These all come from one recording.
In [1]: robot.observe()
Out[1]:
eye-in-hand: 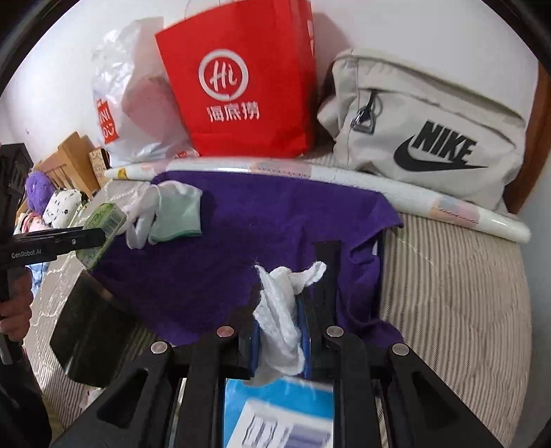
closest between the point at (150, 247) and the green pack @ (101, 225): The green pack @ (101, 225)
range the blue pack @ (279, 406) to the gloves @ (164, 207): 0.250 meters
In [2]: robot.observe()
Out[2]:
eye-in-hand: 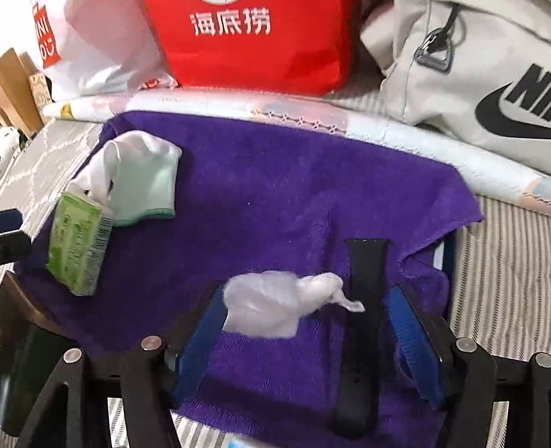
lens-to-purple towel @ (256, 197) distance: 0.228 meters
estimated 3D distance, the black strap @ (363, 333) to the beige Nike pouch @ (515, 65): 0.232 meters
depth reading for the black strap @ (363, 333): 0.167 meters
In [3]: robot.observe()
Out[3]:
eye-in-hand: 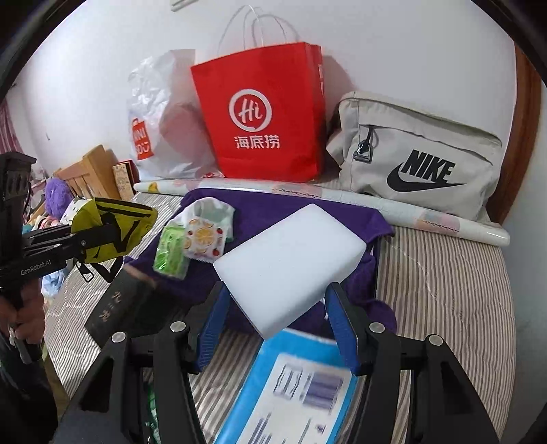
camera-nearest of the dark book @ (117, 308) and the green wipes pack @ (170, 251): The dark book
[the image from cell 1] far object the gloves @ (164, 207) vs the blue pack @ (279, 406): The gloves
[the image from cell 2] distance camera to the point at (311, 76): 0.265 meters
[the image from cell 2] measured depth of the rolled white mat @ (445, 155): 0.191 meters
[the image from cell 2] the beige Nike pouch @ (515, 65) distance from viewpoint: 0.139 meters
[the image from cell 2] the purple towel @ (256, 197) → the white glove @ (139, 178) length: 0.104 meters
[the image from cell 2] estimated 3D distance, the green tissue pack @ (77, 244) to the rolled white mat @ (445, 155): 0.290 meters
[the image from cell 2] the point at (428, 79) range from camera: 0.191 meters
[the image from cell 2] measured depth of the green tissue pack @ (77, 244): 0.184 meters
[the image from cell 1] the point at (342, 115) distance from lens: 0.266 meters
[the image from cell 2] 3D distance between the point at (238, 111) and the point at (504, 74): 0.228 meters
